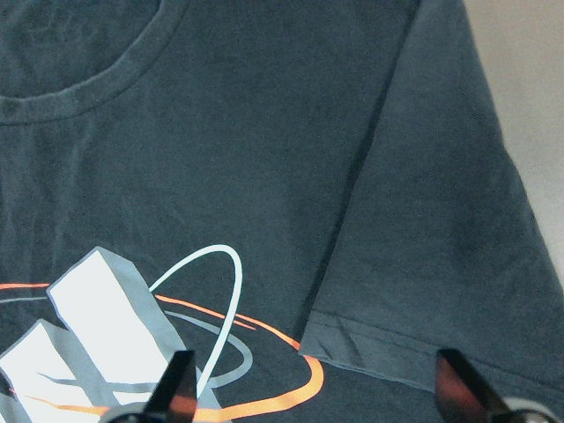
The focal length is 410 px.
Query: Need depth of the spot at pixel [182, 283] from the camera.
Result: ~22.9 centimeters.
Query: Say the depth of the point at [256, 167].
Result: ~23.3 centimeters.
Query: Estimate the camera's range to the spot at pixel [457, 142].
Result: ~22.3 centimeters.
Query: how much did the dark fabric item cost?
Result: can't tell from the photo
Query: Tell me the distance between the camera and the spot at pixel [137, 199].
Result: ~23.7 centimeters.
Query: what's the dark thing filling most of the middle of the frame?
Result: a dark t-shirt
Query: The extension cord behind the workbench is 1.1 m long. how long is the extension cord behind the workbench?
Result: The extension cord is 1.1 m long.
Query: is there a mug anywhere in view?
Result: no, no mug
